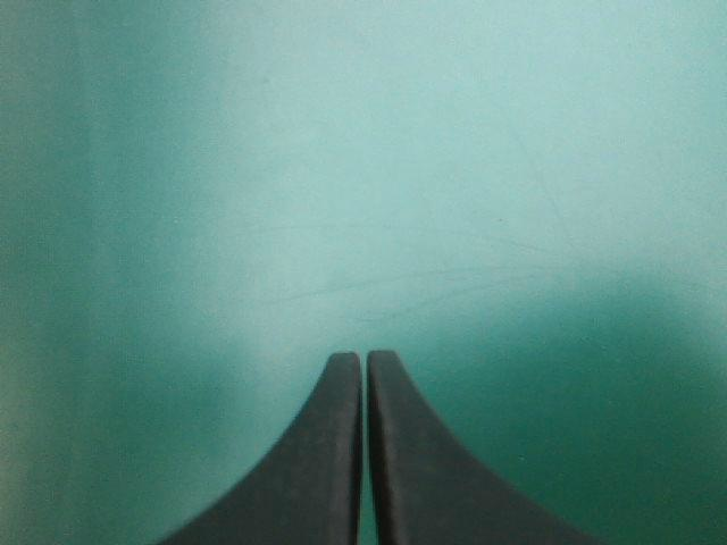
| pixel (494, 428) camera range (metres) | 0.263 |
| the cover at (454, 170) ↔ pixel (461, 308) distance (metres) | 0.069 |
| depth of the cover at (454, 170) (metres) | 0.282 |
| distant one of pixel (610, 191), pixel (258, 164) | pixel (610, 191) |
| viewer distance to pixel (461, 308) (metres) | 0.270 |
